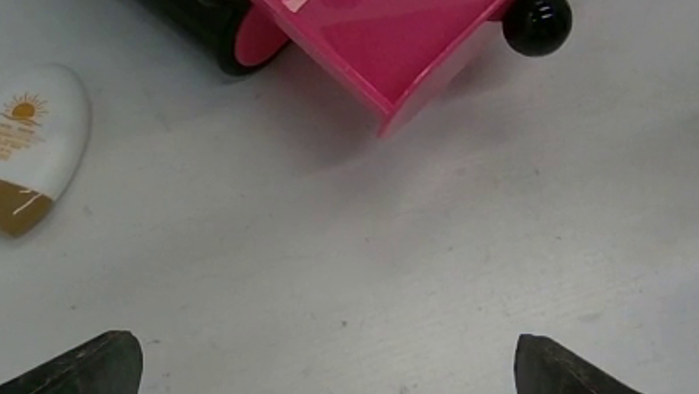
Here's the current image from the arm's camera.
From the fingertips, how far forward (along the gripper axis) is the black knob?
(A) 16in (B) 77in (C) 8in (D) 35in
(C) 8in
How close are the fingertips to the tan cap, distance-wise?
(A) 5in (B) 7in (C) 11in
(C) 11in
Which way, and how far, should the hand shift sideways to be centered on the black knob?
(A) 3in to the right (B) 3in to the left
(A) 3in to the right
